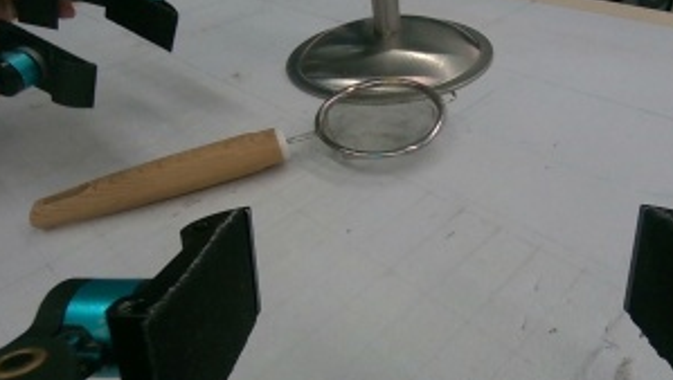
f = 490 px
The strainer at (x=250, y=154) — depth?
24.9cm.
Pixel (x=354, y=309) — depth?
17.9cm.
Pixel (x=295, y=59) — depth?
36.8cm.
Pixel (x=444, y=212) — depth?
21.4cm.
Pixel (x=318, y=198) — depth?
23.5cm.
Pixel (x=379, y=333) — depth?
16.8cm.
